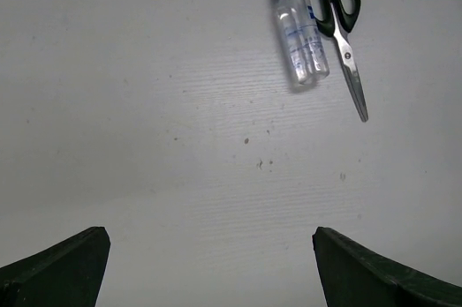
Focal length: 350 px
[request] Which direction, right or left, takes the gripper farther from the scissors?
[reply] left
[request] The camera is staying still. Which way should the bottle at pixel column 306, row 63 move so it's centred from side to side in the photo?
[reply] left
